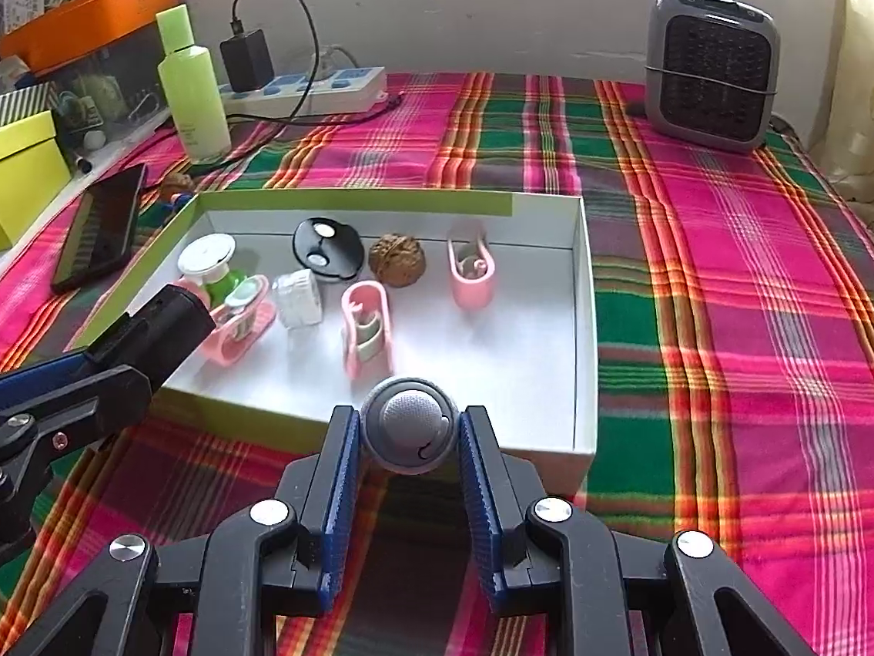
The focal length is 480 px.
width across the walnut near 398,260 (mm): 29
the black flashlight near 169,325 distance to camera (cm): 14.8
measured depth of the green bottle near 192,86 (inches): 14.2
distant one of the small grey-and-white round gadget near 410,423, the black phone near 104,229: black phone
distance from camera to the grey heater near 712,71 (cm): 28.6
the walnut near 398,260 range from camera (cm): 23.4
